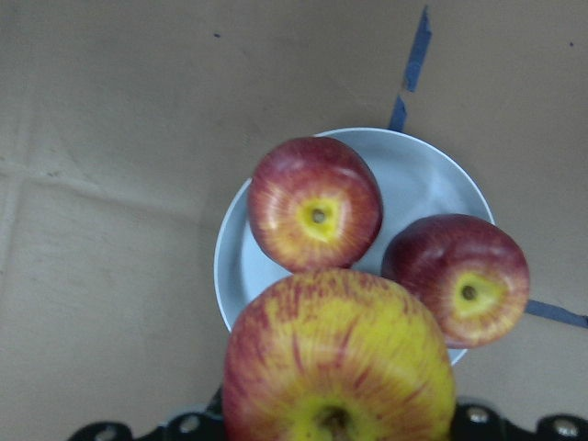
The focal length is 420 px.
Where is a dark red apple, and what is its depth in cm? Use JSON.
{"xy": [315, 207], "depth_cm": 21.7}
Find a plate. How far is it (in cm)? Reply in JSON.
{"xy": [421, 183], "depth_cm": 27.9}
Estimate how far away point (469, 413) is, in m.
0.110
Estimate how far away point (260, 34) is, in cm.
27.1
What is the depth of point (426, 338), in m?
0.118
